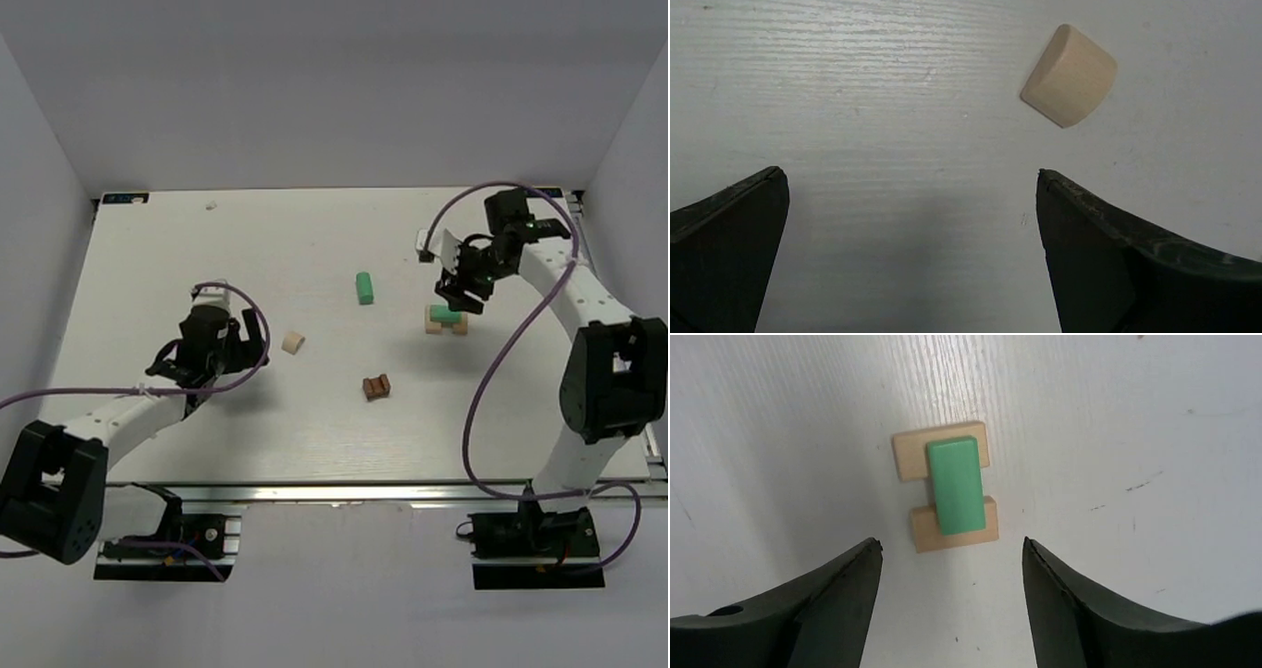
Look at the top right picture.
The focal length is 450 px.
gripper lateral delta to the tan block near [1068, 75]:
right 2.7 inches
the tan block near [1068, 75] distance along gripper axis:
2.6 inches
